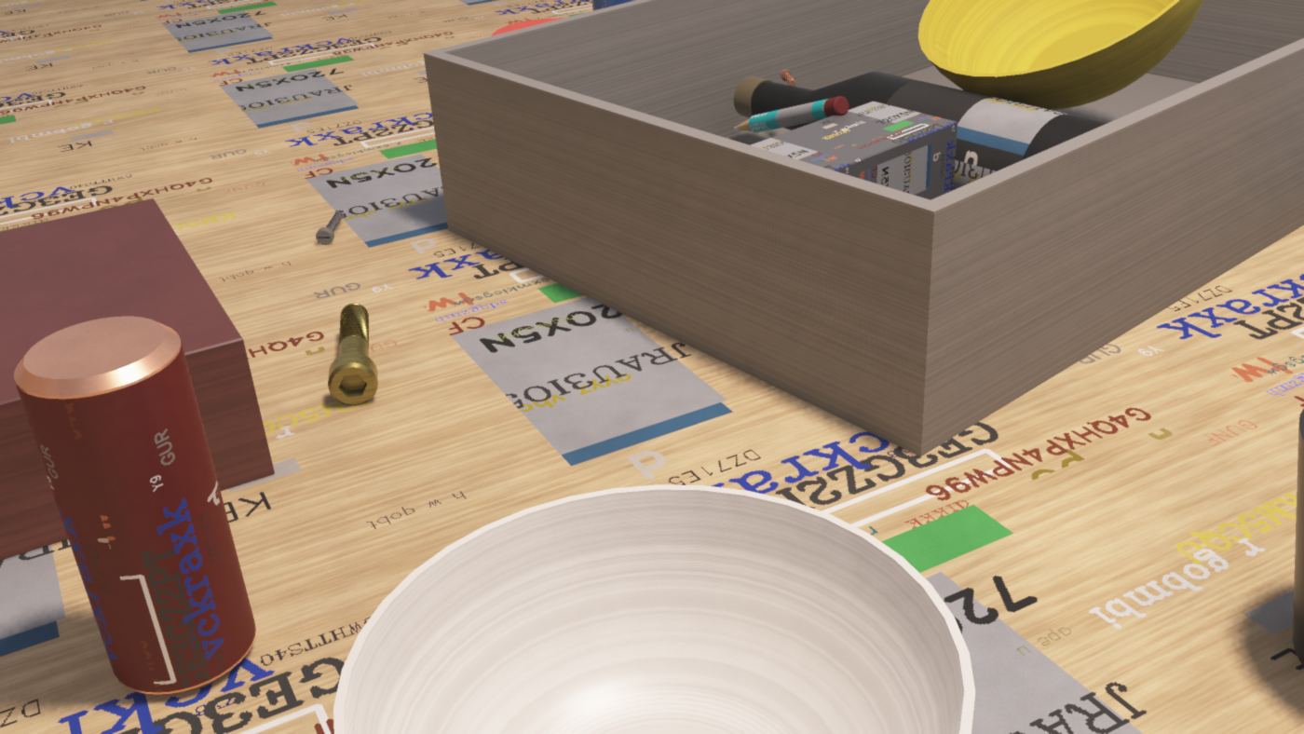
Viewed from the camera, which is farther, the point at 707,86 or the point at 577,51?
the point at 707,86

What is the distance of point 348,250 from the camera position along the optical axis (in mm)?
835

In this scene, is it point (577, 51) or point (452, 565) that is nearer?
point (452, 565)

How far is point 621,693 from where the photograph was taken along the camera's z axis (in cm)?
44.7

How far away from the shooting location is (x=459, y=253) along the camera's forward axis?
0.819m

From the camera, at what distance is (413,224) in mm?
869

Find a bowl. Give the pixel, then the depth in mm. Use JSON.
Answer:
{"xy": [1050, 42], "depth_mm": 884}

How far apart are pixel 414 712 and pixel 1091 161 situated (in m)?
0.395

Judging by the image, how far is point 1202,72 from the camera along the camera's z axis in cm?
103.2

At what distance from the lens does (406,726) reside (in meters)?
0.399

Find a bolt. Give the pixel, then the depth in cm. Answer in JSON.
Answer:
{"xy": [327, 232], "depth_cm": 83.9}

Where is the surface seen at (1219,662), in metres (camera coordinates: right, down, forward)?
(0.203, 0.106, 0.455)

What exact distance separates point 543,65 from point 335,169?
219mm

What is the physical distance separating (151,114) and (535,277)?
1.790 feet

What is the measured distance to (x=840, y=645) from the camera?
0.429 metres

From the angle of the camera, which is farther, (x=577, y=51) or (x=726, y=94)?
(x=726, y=94)

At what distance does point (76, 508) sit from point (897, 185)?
18.92 inches

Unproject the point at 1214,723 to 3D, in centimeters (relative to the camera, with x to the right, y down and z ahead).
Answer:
(19.0, 12.0, 42.9)

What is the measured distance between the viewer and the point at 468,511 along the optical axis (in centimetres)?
56.3
